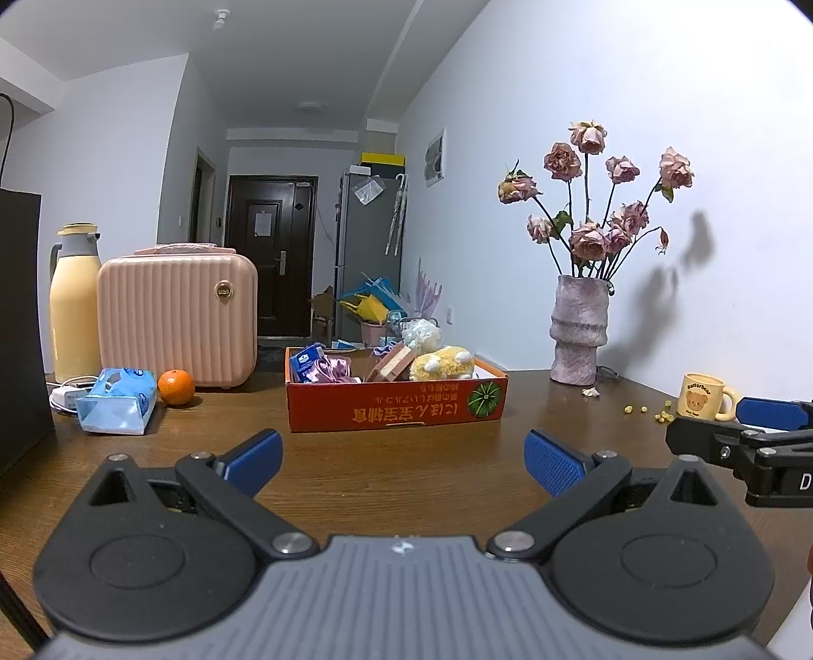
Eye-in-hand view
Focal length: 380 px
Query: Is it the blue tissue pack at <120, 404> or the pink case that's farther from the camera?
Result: The pink case
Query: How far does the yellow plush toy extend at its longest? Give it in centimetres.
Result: About 9.4 centimetres
